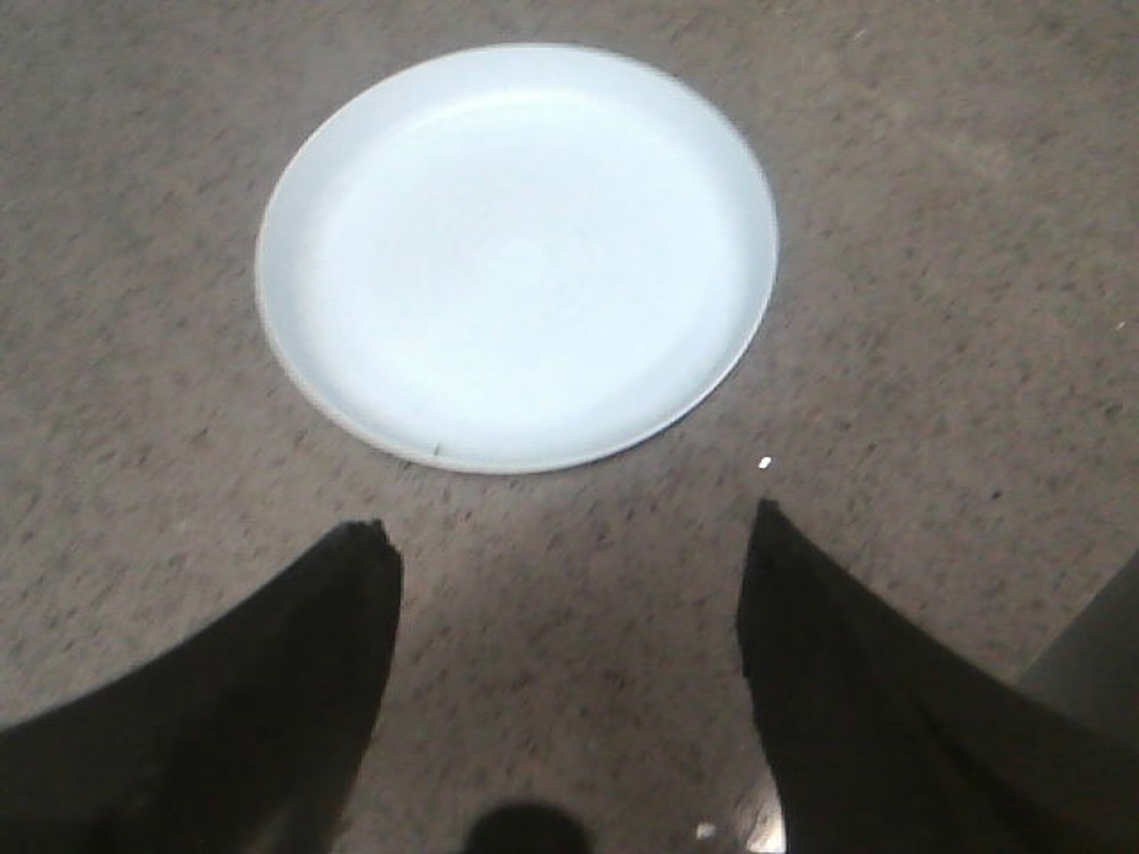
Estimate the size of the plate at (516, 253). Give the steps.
Real span ≈ 18.1 cm
Edges: (257, 258), (775, 258)
Apparent span = 775 - 257 = 518 px
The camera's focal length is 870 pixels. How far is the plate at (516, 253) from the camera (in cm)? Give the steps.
Depth = focal length × real span / apparent span = 870 × 18.1 / 518 = 30.4 cm
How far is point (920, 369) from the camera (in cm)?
29.7
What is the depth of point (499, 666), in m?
0.264
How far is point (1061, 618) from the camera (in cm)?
25.9
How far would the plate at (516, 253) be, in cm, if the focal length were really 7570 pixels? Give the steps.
Depth = focal length × real span / apparent span = 7570 × 18.1 / 518 = 264.5 cm
